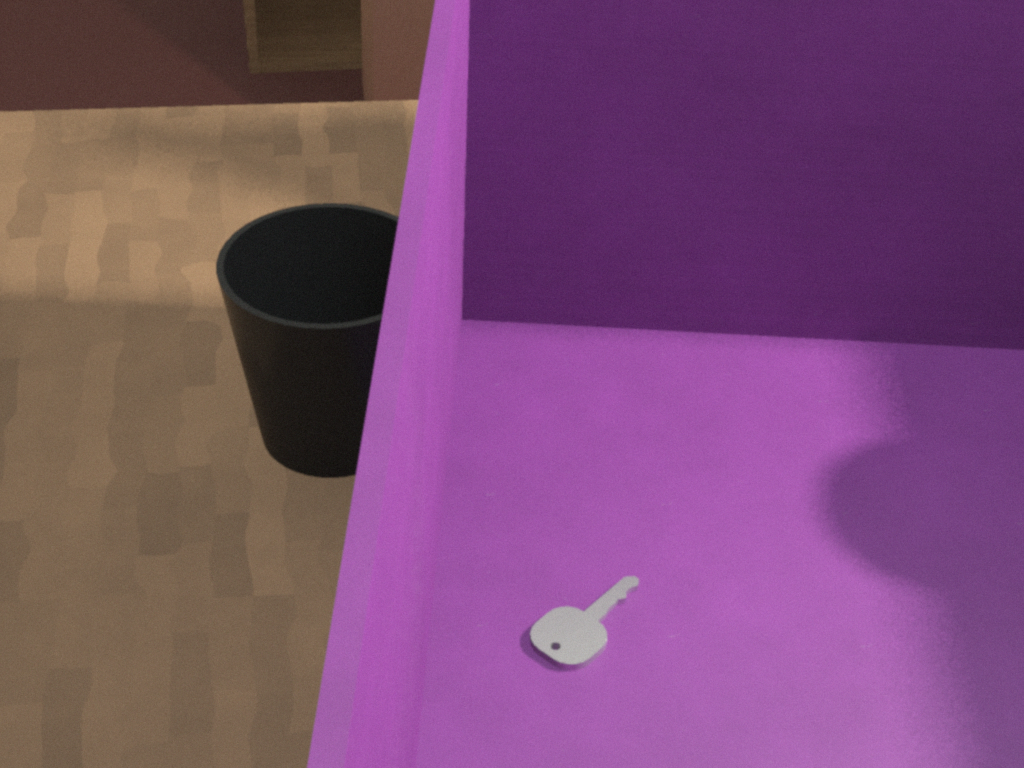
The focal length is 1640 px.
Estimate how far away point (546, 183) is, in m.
0.737
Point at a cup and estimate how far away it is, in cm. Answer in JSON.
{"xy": [309, 360], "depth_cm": 64.8}
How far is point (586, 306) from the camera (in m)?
0.779
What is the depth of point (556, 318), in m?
0.784
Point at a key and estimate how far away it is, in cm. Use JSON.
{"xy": [577, 629], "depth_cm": 62.8}
